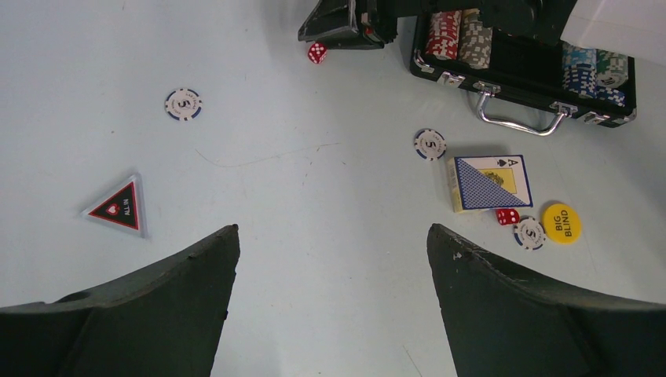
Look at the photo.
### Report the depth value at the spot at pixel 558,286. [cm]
approximately 8.0 centimeters

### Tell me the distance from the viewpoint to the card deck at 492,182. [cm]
approximately 39.6 centimeters

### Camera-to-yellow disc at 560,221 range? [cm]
approximately 41.3 centimeters

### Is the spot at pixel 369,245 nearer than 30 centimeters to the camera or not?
no

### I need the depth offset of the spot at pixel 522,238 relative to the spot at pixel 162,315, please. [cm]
approximately 32.0 centimeters

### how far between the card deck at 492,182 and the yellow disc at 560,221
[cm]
approximately 10.6 centimeters

